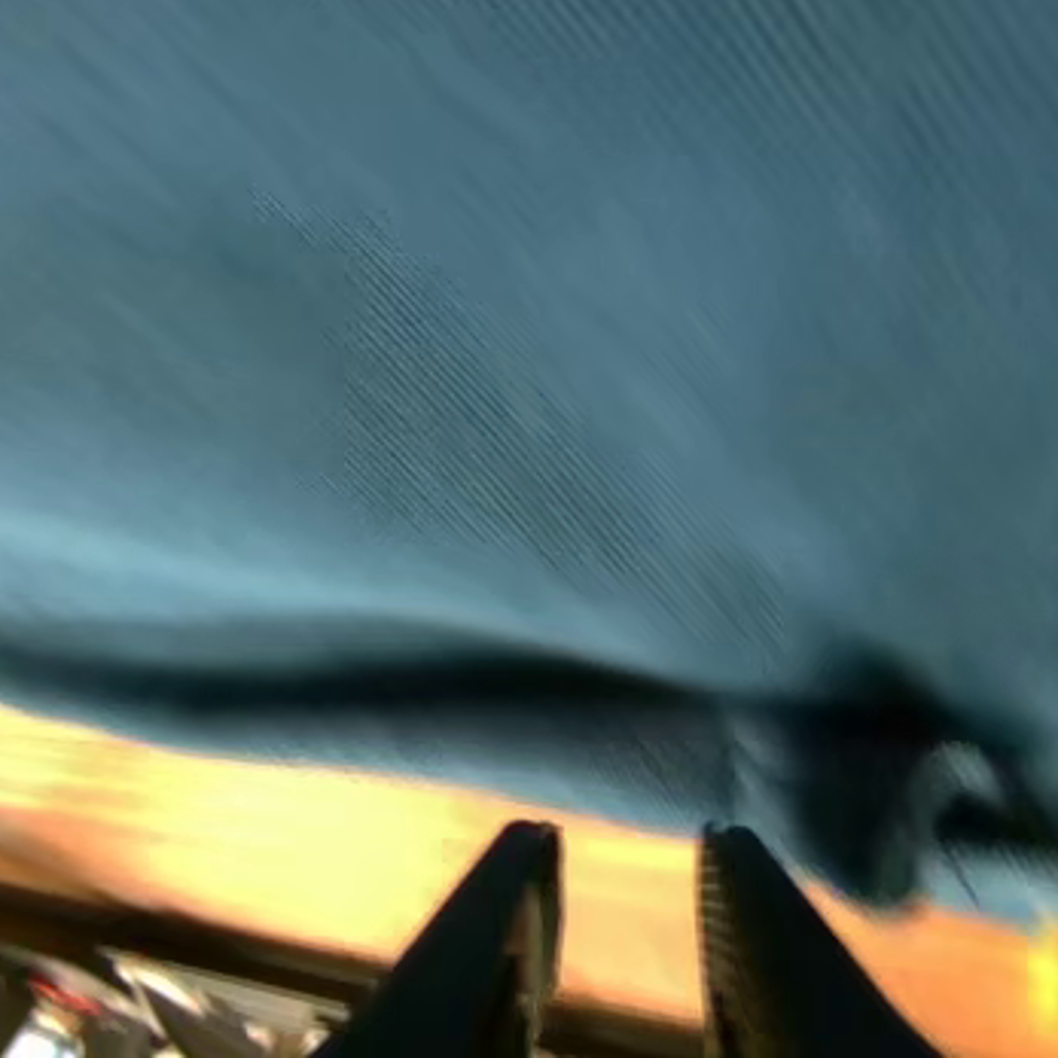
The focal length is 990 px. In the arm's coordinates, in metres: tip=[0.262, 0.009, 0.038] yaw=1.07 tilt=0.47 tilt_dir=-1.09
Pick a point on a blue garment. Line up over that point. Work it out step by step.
Blue garment: pixel (571, 385)
Going straight down, the gripper lands at: (715, 573)
Error right in the image ≈ -0.017 m
Error up in the image ≈ 0.024 m
Image right, in the arm's axes = (cos(yaw), sin(yaw)) = (cos(1.07), sin(1.07)) = (0.480, 0.877)
Image up, in the arm's axes = (-sin(yaw), cos(yaw)) = (-0.877, 0.480)
Move = error right × image right + error up × image up = -0.017 × (0.480, 0.877) + 0.024 × (-0.877, 0.480) = (-0.029, -0.003) m
Goal = tip + move = (0.262, 0.009) + (-0.029, -0.003) = (0.233, 0.006) m
Length of the move = √((-0.029)² + (-0.003)²) = 0.029 m
Lined up before moving (within 0.02 m)? 0.029 ≥ 0.02, so no
